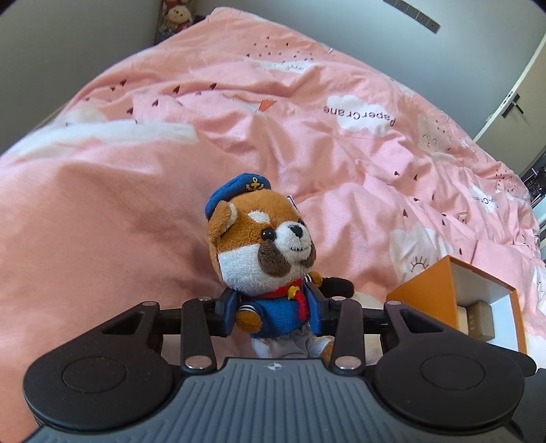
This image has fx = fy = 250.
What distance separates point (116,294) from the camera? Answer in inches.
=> ~5 inches
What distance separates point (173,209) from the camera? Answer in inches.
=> ~7 inches
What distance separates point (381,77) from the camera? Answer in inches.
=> ~23 inches
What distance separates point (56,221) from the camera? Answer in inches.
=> ~4 inches
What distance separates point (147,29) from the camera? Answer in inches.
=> ~47 inches
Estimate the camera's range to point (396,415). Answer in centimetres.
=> ~4 centimetres
